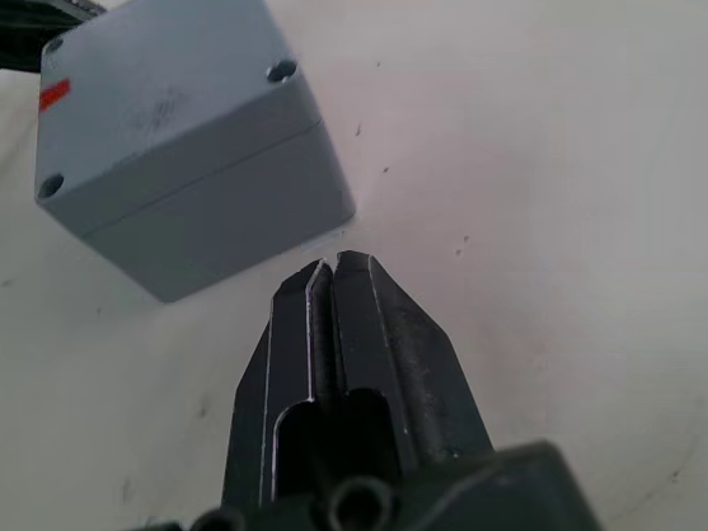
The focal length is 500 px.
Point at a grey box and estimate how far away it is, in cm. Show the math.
Position in the image: (187, 159)
Endpoints: (43, 207), (303, 77)
Size in the image = √((303 - 43)² + (207 - 77)²) = 291 px
Real size ≈ 6.6 cm
Distance from the camera = focal length × real size / size in the image = 500 × 6.6 / 291 = 11.3 cm
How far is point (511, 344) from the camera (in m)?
0.117
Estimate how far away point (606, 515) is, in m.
0.097
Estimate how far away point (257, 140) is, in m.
0.118
